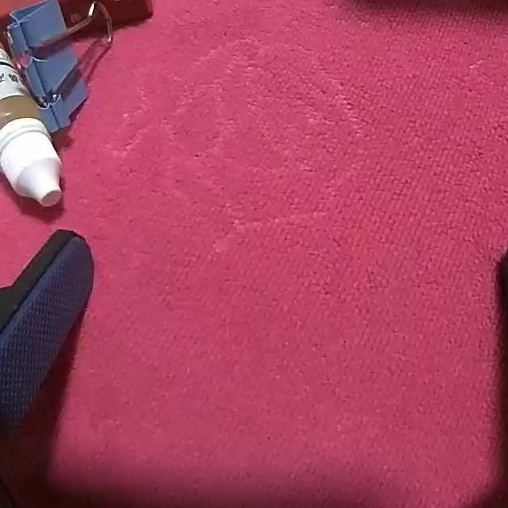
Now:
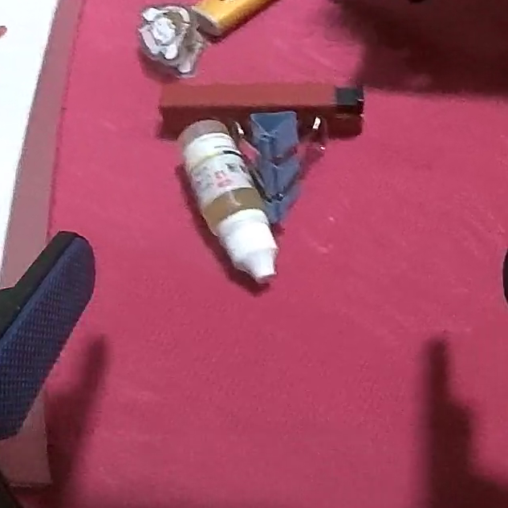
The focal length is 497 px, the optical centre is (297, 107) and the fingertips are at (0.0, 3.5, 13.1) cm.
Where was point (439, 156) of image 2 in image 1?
[249, 22]
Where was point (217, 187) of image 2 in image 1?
out of view
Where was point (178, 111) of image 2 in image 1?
out of view
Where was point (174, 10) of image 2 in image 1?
out of view
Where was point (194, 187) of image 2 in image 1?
out of view
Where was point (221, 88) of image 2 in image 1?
out of view
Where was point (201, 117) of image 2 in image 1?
out of view
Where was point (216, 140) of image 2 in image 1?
out of view
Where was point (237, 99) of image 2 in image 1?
[6, 9]
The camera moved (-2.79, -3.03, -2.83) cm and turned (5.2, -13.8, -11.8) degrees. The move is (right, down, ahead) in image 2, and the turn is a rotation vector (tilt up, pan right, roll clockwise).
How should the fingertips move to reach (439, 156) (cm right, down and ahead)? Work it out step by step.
Match in image 1: (249, 22)
Lens distortion: small
Without the rotation = (249, 22) rotated by (-5.2, 13.8, 11.8) degrees = (382, 72)
Disparity in y = 72 - 156 = -84 px
Pixels from centre = 72 - 107 = -35 px
Depth = (focal length * move down - pixels from centre * move ahead) / disparity = (497 * (-3.03) - (-35) * (-2.83)) / (-84) = (-1505.91 - 99.05) / (-84) = -1604.96 / (-84) = 19.1 cm
Right of the camera ~ 5.7 cm
Down from the camera ~ 1.9 cm
Offset = (right, down, depth) - fingertips = (5.7, 1.9, 19.1) - (0.0, 3.5, 13.1) = (5.7, -1.6, 6.0) cm
Between the fingers? no
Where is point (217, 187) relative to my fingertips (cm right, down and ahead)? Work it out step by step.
Match in image 1: out of view, so can't triangulate
Estimated depth ~ 15.9 cm
Right of the camera = (x - centre x) * depth / focal length = (217 - 297) * 15.9 / 497 = -2.6 cm
Down from the camera = (y - centre y) * depth / focal length = (187 - 107) * 15.9 / 497 = 2.6 cm
Offset = (right, down, depth) - fingertips = (-2.6, 2.6, 15.9) - (0.0, 3.5, 13.1) = (-2.6, -0.9, 2.8) cm
Between the fingers? no
